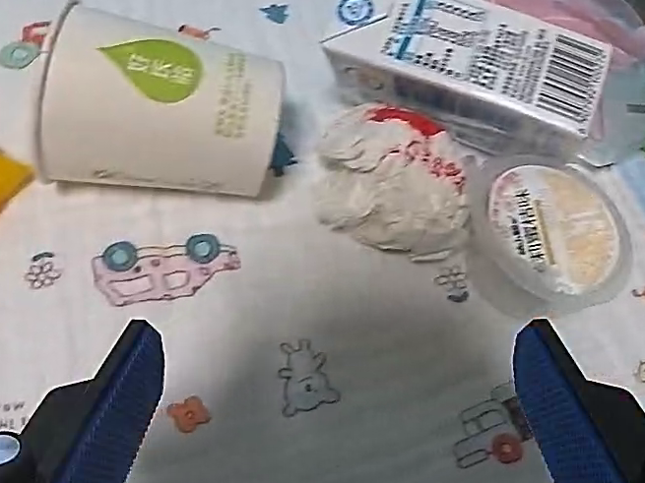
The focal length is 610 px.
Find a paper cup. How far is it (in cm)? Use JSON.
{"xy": [141, 105], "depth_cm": 18.9}
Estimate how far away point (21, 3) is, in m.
0.30
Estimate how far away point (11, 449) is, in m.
0.07
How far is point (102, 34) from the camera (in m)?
0.19
